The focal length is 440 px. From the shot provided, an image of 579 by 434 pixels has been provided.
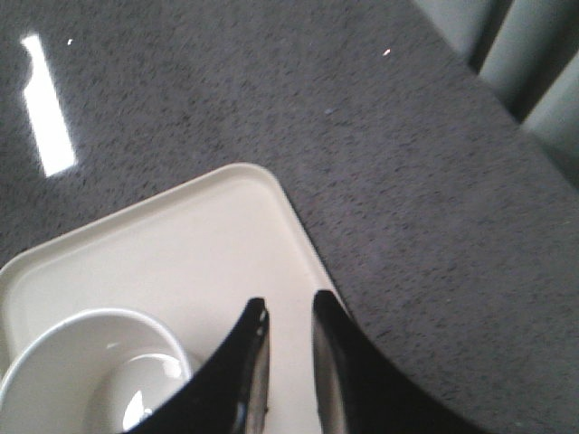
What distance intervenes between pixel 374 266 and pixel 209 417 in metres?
0.274

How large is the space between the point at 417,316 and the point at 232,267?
0.447 feet

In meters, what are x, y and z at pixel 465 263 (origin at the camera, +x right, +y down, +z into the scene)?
(0.131, 0.042, 0.328)

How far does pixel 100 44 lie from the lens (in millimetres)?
433

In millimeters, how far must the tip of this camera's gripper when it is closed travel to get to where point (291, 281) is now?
206

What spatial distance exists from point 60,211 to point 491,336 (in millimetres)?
333

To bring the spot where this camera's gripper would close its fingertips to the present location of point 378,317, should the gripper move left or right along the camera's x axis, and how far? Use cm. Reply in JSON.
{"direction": "right", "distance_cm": 6.1}

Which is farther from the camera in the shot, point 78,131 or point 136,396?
point 78,131

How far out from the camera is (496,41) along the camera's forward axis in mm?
386

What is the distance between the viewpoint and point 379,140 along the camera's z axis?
1.238 ft

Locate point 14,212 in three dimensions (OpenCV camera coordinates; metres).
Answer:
(-0.214, 0.005, 0.354)

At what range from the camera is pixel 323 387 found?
0.321ft

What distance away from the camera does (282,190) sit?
35.8cm

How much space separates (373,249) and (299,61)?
0.638 feet

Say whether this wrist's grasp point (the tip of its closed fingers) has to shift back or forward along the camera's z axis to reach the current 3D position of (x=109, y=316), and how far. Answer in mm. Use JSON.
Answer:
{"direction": "forward", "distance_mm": 116}

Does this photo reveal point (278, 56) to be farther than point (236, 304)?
Yes

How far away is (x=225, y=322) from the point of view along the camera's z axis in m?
0.311

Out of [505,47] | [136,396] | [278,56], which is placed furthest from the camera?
[278,56]

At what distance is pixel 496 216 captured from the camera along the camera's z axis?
0.344m

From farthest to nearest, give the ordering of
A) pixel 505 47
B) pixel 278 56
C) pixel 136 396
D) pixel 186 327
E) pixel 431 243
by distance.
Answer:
pixel 278 56 → pixel 505 47 → pixel 431 243 → pixel 186 327 → pixel 136 396

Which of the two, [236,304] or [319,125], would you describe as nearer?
[236,304]

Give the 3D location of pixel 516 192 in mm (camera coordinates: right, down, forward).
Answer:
(180, -11, 352)

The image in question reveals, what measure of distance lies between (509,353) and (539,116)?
0.198 meters

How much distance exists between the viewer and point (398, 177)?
361 mm

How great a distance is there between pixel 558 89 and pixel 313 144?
7.61 inches

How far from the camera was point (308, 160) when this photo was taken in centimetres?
37.0

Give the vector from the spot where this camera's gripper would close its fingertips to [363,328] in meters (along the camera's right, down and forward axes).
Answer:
(0.050, 0.052, 0.192)
